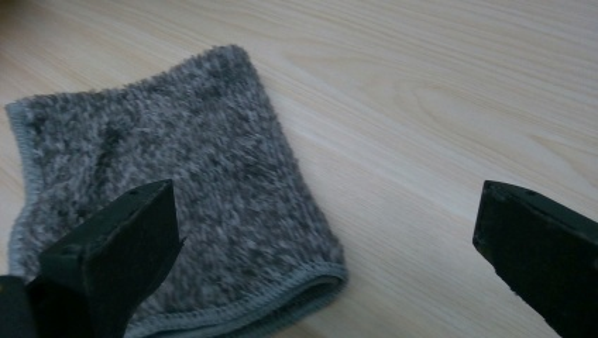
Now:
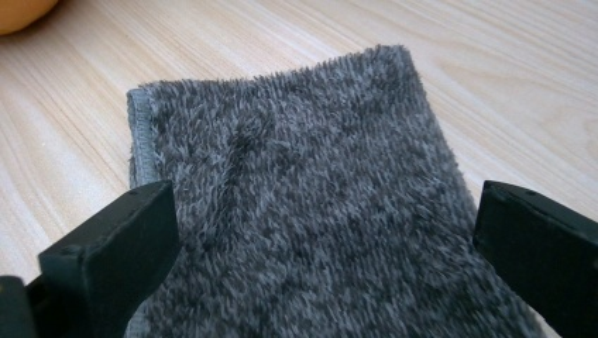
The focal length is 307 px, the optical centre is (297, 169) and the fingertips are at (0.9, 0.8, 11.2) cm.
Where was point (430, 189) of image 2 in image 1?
[253, 142]
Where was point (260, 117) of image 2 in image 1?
[129, 114]
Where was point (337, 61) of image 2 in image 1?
[183, 62]
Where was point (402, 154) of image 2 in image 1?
[235, 122]
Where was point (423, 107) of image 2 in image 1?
[252, 86]
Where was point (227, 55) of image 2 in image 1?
[106, 71]
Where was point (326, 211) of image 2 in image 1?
[174, 170]
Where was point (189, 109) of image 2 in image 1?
[63, 113]
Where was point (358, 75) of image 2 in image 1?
[199, 70]
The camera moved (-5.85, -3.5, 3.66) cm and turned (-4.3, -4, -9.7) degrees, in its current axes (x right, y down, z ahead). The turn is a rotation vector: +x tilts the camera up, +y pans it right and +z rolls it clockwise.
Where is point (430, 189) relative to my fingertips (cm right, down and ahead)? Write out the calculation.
Same point in image 1: (253, 142)
Lens distortion: small
Corrected for the turn = (253, 142) rotated by (4.3, 4, 9.7) degrees = (281, 114)
Disparity in x = 281 - 430 = -149 px
Pixels from centre = 281 - 297 = -16 px
Depth = (focal length * move right - pixels from centre * move ahead) / disparity = (307 * (-5.85) - (-16) * 3.66) / (-149) = (-1795.95 - (-58.56)) / (-149) = -1737.39 / (-149) = 11.7 cm
Right of the camera = (x - centre x) * depth / focal length = (430 - 297) * 11.7 / 307 = 5.1 cm
Down from the camera = (y - centre y) * depth / focal length = (189 - 169) * 11.7 / 307 = 0.8 cm
From the fingertips = (right, down, depth) - fingertips = (5.1, 0.8, 11.7) - (0.9, 0.8, 11.2) = (4.2, 0.0, 0.5) cm
Is that point where the fingertips would close? maybe
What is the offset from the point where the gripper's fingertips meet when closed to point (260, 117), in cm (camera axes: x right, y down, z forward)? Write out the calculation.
Same point in image 1: (129, 114)
Lens distortion: small
Corrected for the turn = (129, 114) rotated by (4.3, 4, 9.7) degrees = (166, 67)
Disparity in x = 166 - 260 = -94 px
Pixels from centre = 166 - 297 = -131 px
Depth = (focal length * move right - pixels from centre * move ahead) / disparity = (307 * (-5.85) - (-131) * 3.66) / (-94) = (-1795.95 - (-479.46)) / (-94) = -1316.49 / (-94) = 14.0 cm
Right of the camera = (x - centre x) * depth / focal length = (260 - 297) * 14.0 / 307 = -1.7 cm
Down from the camera = (y - centre y) * depth / focal length = (117 - 169) * 14.0 / 307 = -2.4 cm
From the fingertips = (right, down, depth) - fingertips = (-1.7, -2.4, 14.0) - (0.9, 0.8, 11.2) = (-2.6, -3.2, 2.8) cm
Is that point where the fingertips would close? no
